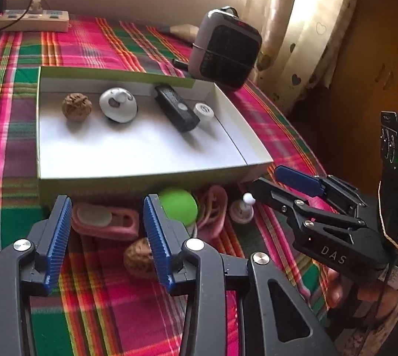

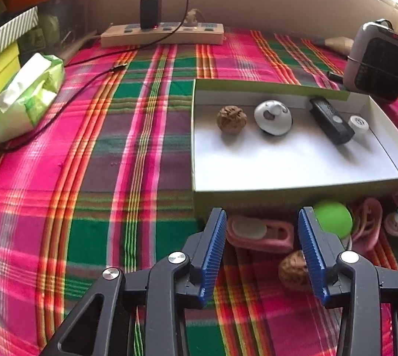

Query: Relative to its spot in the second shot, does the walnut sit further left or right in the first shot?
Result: Left.
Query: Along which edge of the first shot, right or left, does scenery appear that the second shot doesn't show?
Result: Right.
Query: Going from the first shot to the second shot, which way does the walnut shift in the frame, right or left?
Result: Right.
